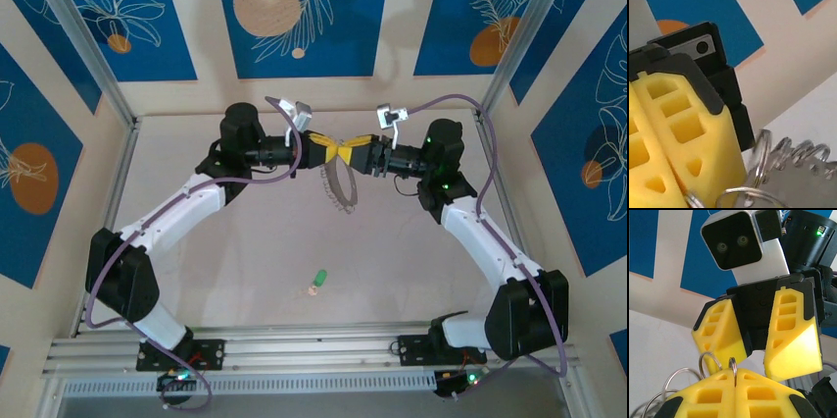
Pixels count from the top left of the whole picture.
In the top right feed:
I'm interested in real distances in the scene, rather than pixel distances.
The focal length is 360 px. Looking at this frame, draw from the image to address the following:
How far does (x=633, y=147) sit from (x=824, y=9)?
2.628 feet

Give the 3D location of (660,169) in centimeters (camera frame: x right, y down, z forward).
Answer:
(-2.1, 1.9, 10.4)

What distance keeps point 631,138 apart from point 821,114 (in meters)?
0.649

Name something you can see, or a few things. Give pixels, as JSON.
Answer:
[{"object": "keyring", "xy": [807, 195]}]

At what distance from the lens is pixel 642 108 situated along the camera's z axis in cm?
12.3

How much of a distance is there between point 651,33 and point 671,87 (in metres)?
0.048

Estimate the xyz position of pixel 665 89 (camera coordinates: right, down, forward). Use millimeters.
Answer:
(-26, -6, 134)

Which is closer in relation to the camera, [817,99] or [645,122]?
[645,122]

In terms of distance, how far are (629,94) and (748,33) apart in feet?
2.263

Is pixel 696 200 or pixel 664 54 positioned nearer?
pixel 696 200

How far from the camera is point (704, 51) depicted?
17.6 cm

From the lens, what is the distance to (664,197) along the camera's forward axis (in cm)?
9.7

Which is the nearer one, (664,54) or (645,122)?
(645,122)

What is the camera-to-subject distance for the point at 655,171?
0.338 feet

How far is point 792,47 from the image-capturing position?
842mm

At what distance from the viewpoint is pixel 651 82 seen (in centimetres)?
13.3

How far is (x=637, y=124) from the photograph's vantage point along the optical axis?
11.7 centimetres

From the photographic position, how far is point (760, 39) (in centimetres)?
81.0
